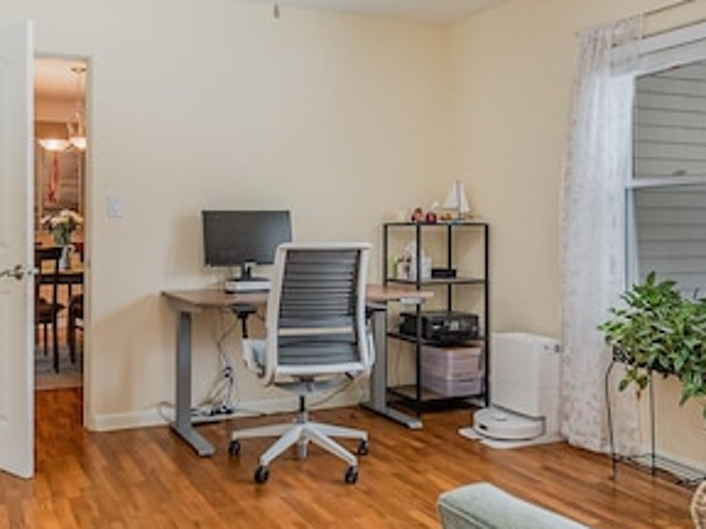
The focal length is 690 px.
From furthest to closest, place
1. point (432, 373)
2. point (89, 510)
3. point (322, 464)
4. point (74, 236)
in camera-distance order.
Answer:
1. point (74, 236)
2. point (432, 373)
3. point (322, 464)
4. point (89, 510)

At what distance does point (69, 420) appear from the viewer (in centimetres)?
380

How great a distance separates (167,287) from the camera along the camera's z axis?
150 inches

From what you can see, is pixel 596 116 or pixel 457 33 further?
pixel 457 33

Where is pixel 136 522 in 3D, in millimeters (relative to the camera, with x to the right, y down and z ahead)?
(-826, 969, 2559)

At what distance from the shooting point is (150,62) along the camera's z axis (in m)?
3.67

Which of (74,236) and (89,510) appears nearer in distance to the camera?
(89,510)

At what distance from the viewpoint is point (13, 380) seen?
9.54 ft

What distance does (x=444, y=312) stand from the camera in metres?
4.49

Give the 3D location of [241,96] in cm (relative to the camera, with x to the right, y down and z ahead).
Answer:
(-67, -100, 397)

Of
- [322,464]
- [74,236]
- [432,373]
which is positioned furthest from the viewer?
[74,236]

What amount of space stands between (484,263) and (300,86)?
1.59 m

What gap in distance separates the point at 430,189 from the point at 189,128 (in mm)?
1697

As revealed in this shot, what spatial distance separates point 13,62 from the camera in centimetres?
283

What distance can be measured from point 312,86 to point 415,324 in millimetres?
1580

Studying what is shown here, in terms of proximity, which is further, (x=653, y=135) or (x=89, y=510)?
(x=653, y=135)

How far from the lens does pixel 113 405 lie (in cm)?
368

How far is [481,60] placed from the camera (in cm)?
449

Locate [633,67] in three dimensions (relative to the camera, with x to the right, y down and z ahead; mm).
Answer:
(1289, -952, 3523)

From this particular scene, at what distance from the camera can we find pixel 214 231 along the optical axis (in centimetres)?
377

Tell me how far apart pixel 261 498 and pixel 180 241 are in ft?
5.13

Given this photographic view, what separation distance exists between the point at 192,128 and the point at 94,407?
5.43 feet

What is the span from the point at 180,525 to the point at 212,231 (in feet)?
5.46
